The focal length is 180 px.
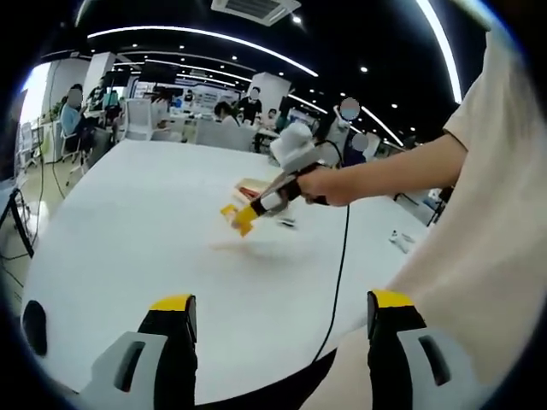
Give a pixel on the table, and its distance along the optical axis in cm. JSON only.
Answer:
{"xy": [129, 222], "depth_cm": 31.4}

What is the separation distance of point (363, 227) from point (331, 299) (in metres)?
0.485

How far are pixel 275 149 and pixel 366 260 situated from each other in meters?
0.448

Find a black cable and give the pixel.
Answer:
(341, 266)

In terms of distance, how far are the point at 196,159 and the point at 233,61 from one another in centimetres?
555.3

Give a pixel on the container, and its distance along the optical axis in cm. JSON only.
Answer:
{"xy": [253, 184], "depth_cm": 67.8}

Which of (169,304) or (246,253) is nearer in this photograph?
(169,304)

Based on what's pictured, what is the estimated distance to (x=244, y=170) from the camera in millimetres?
851

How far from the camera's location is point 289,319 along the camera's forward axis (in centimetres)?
27.2

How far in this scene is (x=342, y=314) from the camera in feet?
1.013

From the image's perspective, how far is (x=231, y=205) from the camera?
35.8cm

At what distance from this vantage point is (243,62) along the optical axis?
413.1 cm

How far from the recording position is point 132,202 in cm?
37.0

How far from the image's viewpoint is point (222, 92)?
4815 mm

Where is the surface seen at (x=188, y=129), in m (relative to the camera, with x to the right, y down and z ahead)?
(-1.355, -1.237, 2.300)

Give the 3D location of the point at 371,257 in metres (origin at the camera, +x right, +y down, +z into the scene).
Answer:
(0.313, 0.155, 0.538)

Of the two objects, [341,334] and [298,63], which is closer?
[341,334]

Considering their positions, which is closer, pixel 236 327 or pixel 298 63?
pixel 236 327

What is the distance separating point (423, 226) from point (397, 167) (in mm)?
1589

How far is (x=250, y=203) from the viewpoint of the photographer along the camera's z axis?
308 mm
